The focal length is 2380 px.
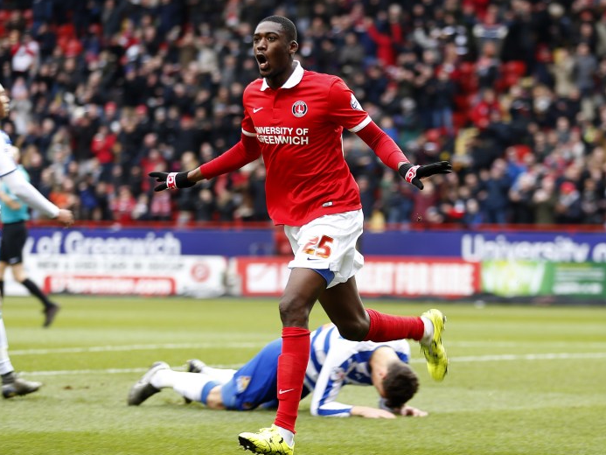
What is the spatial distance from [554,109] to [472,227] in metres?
3.23

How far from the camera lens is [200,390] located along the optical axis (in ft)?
54.6

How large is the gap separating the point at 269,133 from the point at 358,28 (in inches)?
1710

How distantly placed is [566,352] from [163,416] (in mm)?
12753

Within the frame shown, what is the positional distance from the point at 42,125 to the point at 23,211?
25.5 metres

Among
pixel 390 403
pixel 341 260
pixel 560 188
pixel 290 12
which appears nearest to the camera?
pixel 341 260

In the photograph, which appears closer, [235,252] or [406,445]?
[406,445]

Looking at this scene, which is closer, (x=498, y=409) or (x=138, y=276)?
(x=498, y=409)

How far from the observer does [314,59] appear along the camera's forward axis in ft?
184

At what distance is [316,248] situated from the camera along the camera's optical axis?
12.7 metres

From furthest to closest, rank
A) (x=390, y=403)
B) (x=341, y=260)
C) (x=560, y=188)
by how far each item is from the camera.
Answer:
(x=560, y=188), (x=390, y=403), (x=341, y=260)

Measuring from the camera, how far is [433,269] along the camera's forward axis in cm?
5029

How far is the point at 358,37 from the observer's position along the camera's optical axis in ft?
184

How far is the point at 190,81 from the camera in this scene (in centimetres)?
5700

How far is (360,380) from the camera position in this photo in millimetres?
16132

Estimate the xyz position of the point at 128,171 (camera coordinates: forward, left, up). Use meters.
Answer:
(54.58, 3.99, 1.27)

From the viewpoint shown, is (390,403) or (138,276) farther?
(138,276)

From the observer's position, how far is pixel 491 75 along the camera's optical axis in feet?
176

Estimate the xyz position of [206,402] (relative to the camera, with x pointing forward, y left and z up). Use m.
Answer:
(16.70, 0.67, -1.22)

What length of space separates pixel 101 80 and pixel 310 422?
142 ft

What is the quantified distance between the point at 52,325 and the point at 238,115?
68.6 feet

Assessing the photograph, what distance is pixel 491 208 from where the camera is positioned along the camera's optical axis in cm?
5009

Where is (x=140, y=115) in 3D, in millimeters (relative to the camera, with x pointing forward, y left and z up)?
(56109, 3832, 2627)
